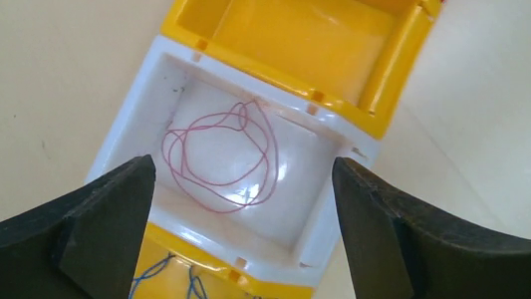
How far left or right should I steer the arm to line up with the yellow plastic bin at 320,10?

Right 0.06 meters

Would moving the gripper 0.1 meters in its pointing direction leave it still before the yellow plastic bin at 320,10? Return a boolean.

True

